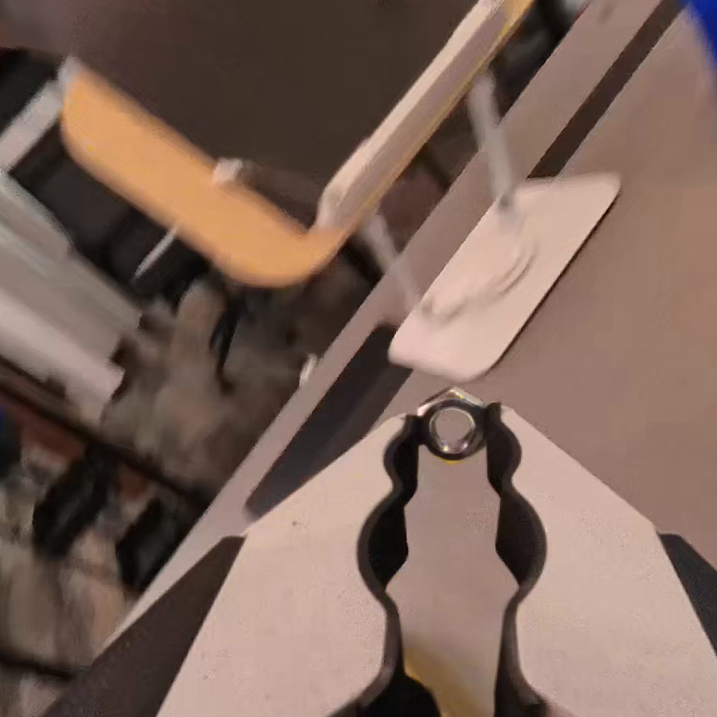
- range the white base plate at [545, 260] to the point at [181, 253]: 90.9 in
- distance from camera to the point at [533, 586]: 3.1 in
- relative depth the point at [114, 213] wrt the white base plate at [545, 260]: 93.1 in
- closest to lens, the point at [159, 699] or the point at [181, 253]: the point at [159, 699]
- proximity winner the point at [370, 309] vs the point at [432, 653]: the point at [432, 653]
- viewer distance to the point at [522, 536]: 3.6 in
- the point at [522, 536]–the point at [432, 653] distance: 12.3 in
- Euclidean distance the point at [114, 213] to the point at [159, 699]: 120.4 in
